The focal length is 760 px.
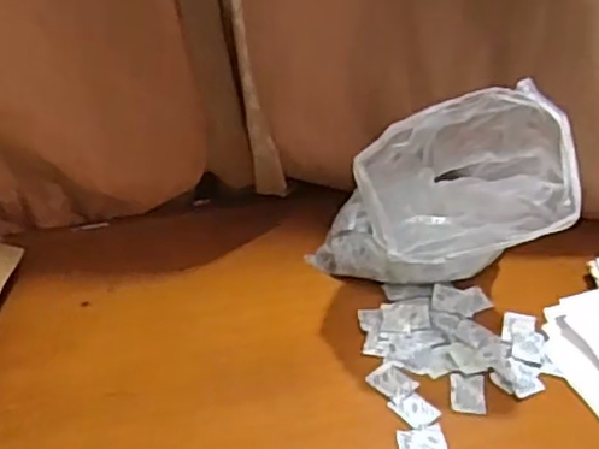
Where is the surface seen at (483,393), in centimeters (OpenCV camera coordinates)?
(16.3, 14.9, 68.1)

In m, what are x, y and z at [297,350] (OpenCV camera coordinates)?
(-0.002, 0.120, 0.723)

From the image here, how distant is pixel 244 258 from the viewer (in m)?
0.822

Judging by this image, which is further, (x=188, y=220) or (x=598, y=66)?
(x=188, y=220)

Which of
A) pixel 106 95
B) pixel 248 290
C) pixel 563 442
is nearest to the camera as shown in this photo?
pixel 563 442

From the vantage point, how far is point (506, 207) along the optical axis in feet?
1.935

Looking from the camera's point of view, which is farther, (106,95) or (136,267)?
(136,267)

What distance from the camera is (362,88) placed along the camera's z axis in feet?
2.524

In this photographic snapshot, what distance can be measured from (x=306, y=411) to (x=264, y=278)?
0.550ft

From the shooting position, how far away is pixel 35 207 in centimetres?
83.1

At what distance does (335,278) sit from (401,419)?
0.172m

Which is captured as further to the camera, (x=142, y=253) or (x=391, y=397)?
(x=142, y=253)

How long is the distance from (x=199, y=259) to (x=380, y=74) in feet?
0.900

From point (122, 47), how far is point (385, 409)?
398 mm

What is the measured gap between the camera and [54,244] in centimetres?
82.3

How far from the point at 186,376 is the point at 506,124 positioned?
0.359 metres

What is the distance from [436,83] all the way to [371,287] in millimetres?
211

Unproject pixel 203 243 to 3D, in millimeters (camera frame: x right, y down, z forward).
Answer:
(-107, 21, 841)

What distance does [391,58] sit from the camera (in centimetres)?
73.9

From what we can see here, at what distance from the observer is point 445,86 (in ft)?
2.408

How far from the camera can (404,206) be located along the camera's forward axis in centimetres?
67.9

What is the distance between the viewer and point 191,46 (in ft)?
2.190

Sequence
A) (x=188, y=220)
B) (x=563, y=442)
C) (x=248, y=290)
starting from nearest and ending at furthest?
(x=563, y=442) → (x=248, y=290) → (x=188, y=220)
